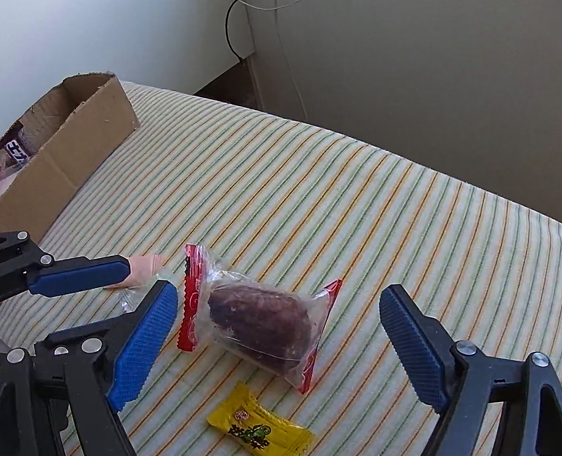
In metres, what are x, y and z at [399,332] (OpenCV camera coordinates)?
(0.042, 0.038, 0.094)

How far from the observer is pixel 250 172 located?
0.205 metres

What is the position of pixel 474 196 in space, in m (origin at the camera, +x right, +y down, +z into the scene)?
(0.129, -0.019, 0.164)

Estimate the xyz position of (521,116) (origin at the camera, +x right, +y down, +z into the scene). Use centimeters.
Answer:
(38.7, -17.0, 32.5)

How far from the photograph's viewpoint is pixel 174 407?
4.97 inches

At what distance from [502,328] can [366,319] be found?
0.078 metres

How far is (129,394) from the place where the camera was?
6.6 cm

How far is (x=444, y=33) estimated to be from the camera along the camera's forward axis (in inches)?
12.52

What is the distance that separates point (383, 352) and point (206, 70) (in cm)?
59.6

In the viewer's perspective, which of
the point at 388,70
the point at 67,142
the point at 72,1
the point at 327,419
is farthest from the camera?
the point at 388,70

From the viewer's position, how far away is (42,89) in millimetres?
289

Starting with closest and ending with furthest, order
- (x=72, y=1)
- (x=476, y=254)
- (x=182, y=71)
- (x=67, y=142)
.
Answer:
(x=476, y=254), (x=67, y=142), (x=72, y=1), (x=182, y=71)

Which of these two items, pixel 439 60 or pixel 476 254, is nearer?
pixel 476 254

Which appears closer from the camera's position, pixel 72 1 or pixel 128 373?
pixel 128 373

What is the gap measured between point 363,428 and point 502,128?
48.9 cm

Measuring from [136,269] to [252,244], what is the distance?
0.252 feet

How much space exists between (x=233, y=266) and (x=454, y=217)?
138 millimetres

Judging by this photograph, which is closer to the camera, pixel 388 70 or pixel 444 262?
pixel 444 262

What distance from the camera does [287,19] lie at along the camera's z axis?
1.462 feet

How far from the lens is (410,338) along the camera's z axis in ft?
0.280

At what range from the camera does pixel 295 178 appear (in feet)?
0.642

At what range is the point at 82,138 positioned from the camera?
21.2cm

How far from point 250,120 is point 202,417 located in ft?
0.725
